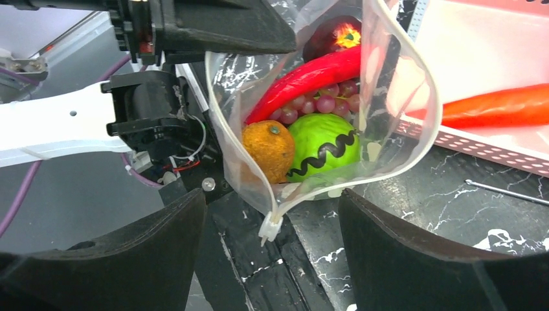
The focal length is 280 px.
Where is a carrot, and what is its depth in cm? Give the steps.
Location: (515, 107)
Endpoints: (494, 92), (496, 126)
Size in the image = √((496 − 494)² + (126 − 92)²) = 34 px
Real size ≈ 3.8 cm
Distance from the camera = focal length × real size ÷ size in the image = 280 × 3.8 ÷ 34 = 31.3 cm
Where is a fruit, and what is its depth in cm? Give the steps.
Location: (267, 139)
Endpoints: (254, 123), (288, 169)
Size in the image = √((288 − 254)² + (169 − 123)²) = 57 px
Real size ≈ 4.6 cm
Distance from the camera = focal length × real size ÷ size in the image = 280 × 4.6 ÷ 57 = 22.6 cm
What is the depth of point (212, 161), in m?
0.403
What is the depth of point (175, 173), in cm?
41.3
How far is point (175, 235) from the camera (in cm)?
10.4
